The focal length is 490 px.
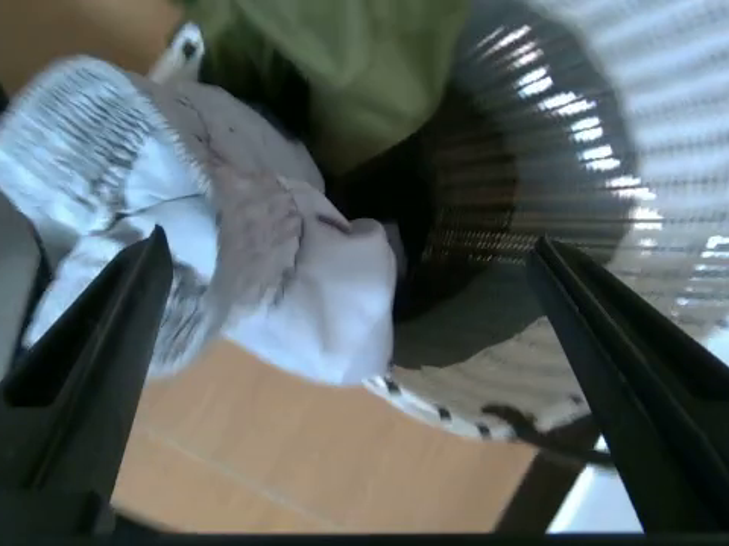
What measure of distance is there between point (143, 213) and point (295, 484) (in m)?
0.624

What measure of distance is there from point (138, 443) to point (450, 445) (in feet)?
1.604

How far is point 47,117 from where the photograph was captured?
0.593 feet

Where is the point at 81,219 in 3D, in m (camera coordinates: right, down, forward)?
(-0.121, -0.023, 0.199)

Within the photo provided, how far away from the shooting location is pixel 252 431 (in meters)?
0.692

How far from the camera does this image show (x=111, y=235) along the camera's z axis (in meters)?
0.196

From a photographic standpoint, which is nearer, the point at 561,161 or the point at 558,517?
the point at 561,161

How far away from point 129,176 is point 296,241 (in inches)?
3.13

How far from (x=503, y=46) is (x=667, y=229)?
9.61 inches

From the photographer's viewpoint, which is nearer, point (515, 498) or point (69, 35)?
point (69, 35)

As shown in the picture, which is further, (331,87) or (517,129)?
(517,129)

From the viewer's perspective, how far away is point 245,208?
159 millimetres

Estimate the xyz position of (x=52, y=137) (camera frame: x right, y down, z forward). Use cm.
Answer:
(-12.5, -5.4, 18.4)

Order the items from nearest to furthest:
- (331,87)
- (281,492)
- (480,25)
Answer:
(331,87)
(480,25)
(281,492)

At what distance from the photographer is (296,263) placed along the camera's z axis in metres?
0.194

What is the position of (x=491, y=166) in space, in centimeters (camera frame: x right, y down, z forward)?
(15.9, -13.6, 64.9)

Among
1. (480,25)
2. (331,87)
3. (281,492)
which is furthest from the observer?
(281,492)

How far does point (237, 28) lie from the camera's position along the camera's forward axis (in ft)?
0.741

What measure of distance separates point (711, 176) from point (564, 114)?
153 mm

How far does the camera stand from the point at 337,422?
742mm

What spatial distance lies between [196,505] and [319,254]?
0.610 m

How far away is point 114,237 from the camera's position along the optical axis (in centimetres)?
19.5

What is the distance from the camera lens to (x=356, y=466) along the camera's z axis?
30.13 inches
